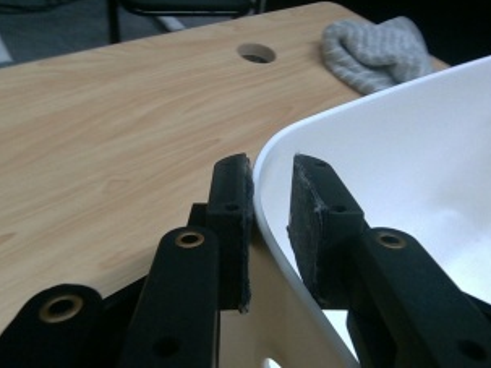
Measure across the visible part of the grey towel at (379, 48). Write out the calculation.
Physical size ≈ 12.9 cm
Endpoints: (327, 66), (420, 35)
Size in the image = √((420 - 327)² + (66 - 35)²) = 98 px
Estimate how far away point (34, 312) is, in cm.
5.7
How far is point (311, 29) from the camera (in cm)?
51.6
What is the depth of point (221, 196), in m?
0.084
